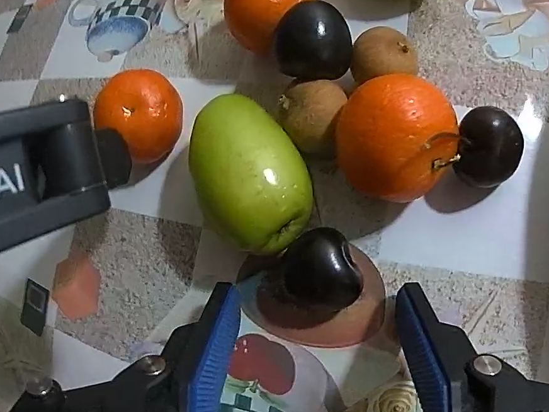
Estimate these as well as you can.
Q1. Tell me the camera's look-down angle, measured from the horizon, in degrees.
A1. 73 deg.

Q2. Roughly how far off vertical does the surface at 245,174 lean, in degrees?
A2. 83 deg.

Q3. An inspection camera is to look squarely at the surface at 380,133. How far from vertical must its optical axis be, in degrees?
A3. 20 deg.

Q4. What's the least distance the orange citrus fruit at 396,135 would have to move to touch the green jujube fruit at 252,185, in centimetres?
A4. 1 centimetre.

